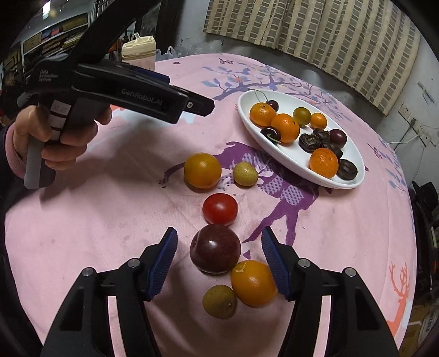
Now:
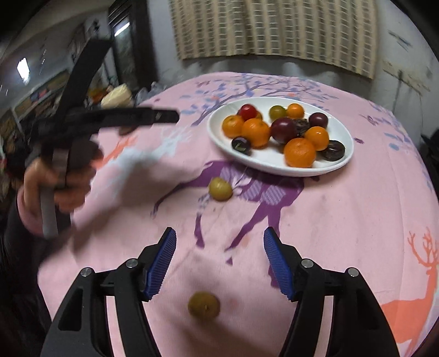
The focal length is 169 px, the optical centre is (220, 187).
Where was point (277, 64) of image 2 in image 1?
[299, 68]
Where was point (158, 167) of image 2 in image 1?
[173, 131]
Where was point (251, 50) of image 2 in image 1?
[279, 47]
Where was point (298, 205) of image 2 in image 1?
[312, 211]
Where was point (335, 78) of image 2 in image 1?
[350, 100]
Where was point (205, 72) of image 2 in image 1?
[226, 52]
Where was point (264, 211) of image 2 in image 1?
[283, 209]
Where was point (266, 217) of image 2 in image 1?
[285, 215]
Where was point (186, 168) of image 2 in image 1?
[206, 141]
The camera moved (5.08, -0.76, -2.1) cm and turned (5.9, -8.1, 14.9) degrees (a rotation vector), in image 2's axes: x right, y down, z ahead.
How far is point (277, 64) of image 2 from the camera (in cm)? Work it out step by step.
In image 1: (299, 68)
Lens distortion: too large to triangulate
Estimated depth ≈ 84.4 cm
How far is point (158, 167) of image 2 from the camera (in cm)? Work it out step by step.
In image 1: (173, 131)
Lens distortion: small
Without the rotation = (173, 131) rotated by (-5.9, 8.1, -14.9) degrees = (189, 161)
Disparity in x = 189 - 158 = 31 px
Pixels from centre = 189 - 220 = -31 px
Depth = (focal length * move right - pixels from centre * move ahead) / disparity = (169 * 5.08 - (-31) * (-2.1)) / 31 = (858.52 - 65.1) / 31 = 793.42 / 31 = 25.6 cm
